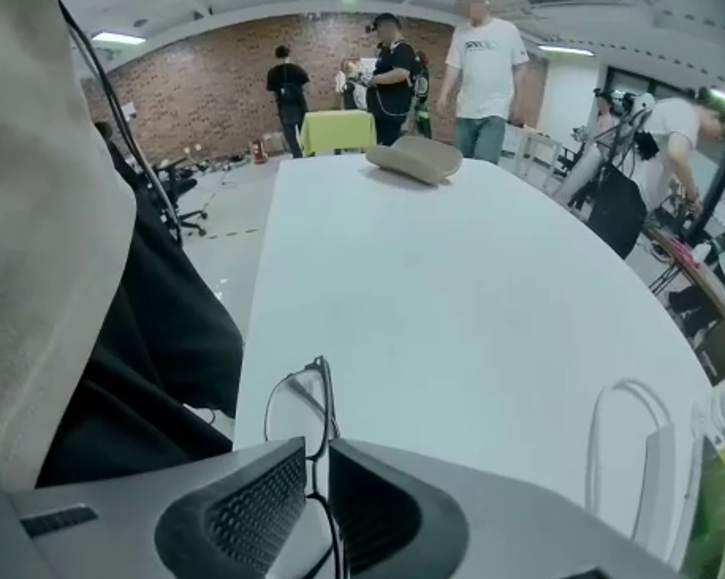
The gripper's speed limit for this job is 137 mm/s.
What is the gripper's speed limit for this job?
The speed limit is 137 mm/s.
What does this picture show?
A gripper holds a pair of glasses over a white table in a large room where several people are standing or working.
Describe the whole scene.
A wide-angle view looks along a white tabletop, with dark gripper jaws around a pair of glasses in the foreground and a curved beige-grey object at the far end. Several people stand or work around the room, and there is a brick wall at the back. Office chairs, other tables and scattered items are visible on the floor and to the sides.
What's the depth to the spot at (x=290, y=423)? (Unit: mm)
Approximately 136mm.
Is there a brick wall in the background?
Yes, there is a brick wall at the back of the room.
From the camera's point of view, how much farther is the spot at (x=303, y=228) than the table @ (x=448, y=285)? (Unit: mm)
by 65mm
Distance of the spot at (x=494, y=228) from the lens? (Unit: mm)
I'd estimate 346mm.
